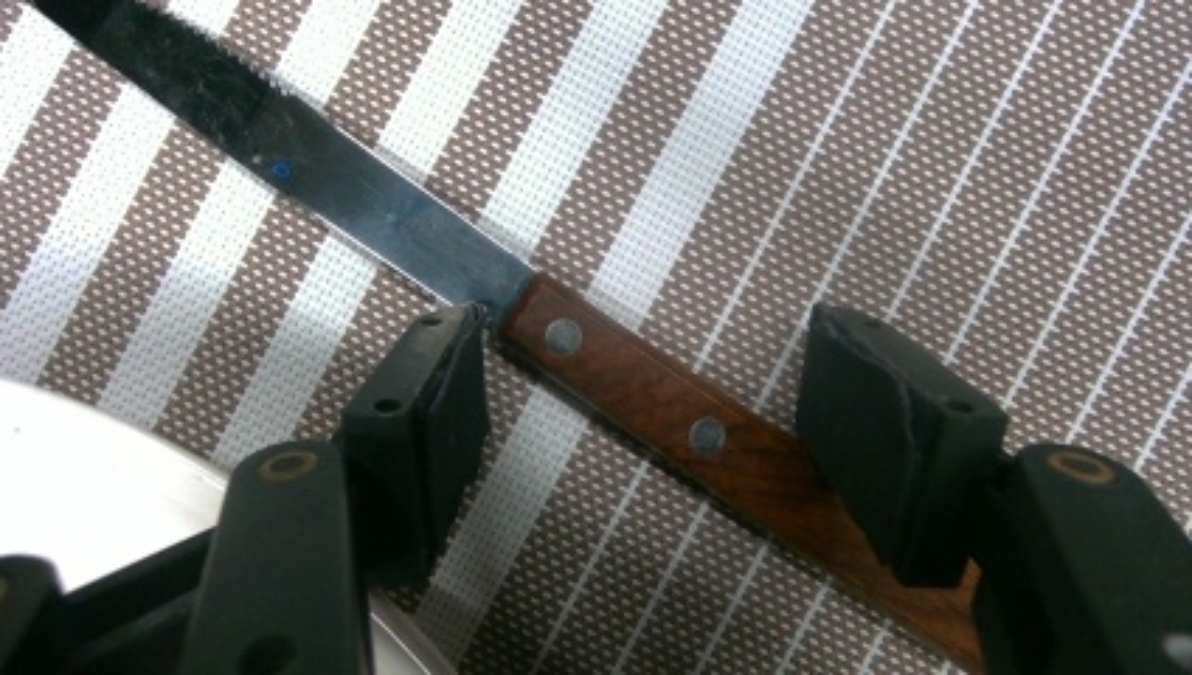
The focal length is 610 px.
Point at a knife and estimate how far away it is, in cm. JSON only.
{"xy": [729, 451], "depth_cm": 10.1}
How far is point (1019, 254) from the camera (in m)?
0.107
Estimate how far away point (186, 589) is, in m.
0.063
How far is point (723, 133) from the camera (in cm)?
10.7
